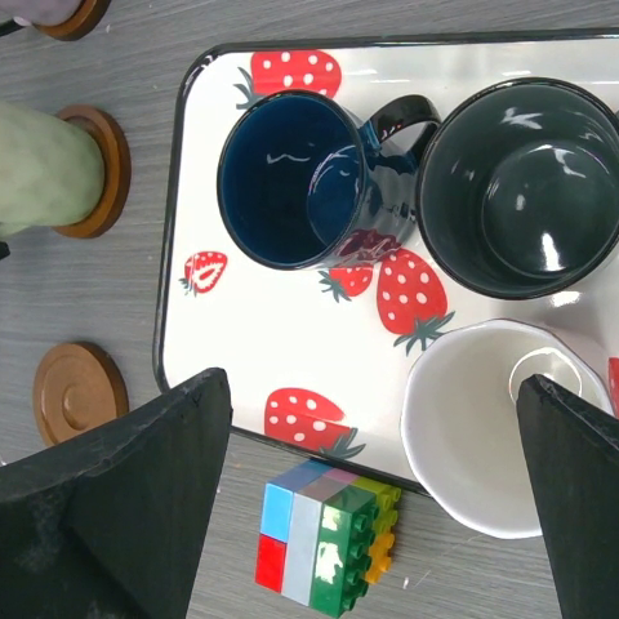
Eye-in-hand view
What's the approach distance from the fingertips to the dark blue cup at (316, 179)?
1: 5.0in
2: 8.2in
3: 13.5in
2: 8.2in
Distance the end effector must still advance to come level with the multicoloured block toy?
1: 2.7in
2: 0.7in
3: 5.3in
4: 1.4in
4: 1.4in
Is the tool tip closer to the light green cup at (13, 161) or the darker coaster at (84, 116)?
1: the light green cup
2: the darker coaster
1: the light green cup
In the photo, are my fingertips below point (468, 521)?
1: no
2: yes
1: no
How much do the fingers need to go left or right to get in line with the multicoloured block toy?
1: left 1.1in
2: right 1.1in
1: left 1.1in
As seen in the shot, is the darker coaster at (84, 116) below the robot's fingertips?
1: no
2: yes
1: no
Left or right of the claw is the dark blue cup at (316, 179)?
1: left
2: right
1: left
